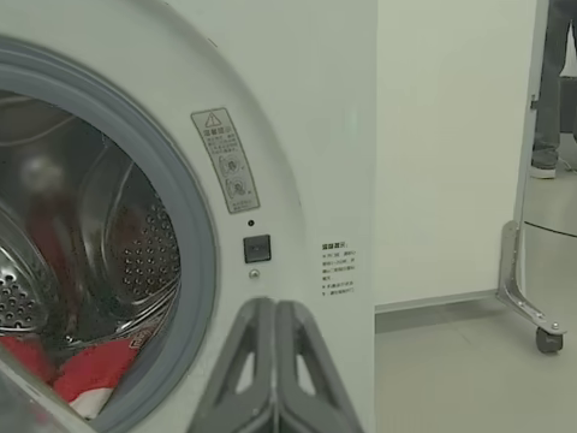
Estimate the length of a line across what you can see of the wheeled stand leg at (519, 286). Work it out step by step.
Actual size ≈ 24.7 cm
Edges: (502, 244), (548, 353)
Size in the image = √((548 − 502)² + (353 − 244)²) = 118 px
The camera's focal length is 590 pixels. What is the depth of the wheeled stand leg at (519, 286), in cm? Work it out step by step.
Depth = focal length × actual size ÷ size in the image = 590 × 24.7 ÷ 118 = 123.5 cm
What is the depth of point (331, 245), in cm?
45.0
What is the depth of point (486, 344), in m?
1.23
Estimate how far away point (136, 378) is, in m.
0.47
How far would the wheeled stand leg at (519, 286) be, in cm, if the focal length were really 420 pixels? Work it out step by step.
Depth = focal length × actual size ÷ size in the image = 420 × 24.7 ÷ 118 = 87.9 cm
